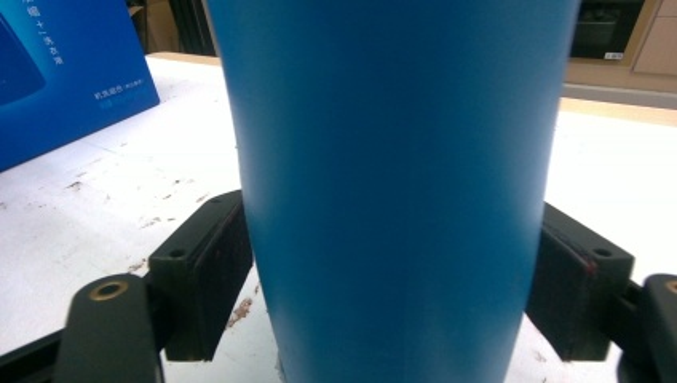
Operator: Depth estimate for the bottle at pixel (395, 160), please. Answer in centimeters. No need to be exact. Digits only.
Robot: 5
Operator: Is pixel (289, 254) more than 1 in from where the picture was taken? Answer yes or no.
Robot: Yes.
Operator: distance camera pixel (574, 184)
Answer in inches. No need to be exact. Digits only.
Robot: 9
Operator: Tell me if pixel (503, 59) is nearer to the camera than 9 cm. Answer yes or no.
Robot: Yes.
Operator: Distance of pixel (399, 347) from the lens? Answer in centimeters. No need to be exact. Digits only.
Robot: 6
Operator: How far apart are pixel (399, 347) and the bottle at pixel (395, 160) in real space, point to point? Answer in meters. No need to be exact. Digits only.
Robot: 0.03
